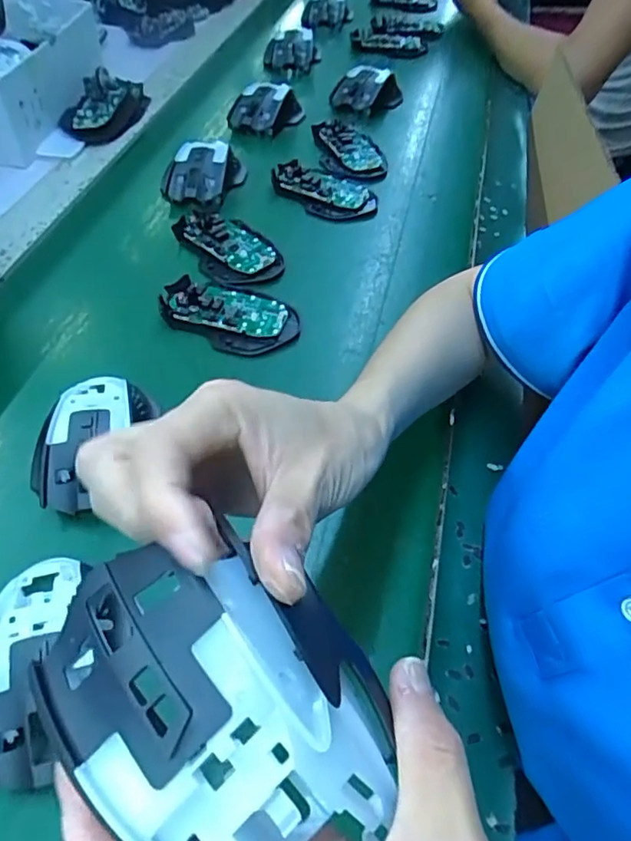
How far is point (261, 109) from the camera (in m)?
0.691
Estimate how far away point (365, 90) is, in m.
0.732
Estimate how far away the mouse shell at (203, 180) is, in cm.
60.5
